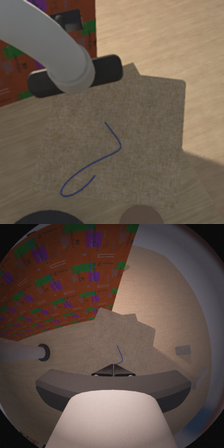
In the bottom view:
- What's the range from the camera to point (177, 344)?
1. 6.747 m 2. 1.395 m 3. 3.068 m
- 2. 1.395 m
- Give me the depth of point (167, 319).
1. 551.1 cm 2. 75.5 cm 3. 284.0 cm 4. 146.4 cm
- 4. 146.4 cm
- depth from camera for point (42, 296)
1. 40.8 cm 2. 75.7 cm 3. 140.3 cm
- 1. 40.8 cm
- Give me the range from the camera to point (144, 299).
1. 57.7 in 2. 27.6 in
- 1. 57.7 in
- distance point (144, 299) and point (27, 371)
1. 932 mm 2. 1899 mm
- 2. 1899 mm
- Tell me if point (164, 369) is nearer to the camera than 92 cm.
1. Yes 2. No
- 2. No
